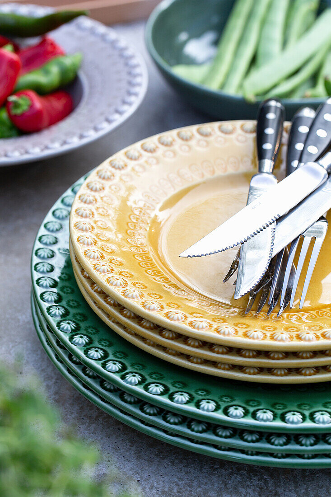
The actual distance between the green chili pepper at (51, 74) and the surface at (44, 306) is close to 13 inches.
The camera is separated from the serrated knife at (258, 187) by 23 inches.
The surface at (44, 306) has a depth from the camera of 21 inches.
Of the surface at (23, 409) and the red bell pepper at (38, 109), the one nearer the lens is the surface at (23, 409).
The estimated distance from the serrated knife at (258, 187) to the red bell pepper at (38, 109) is 10 inches.
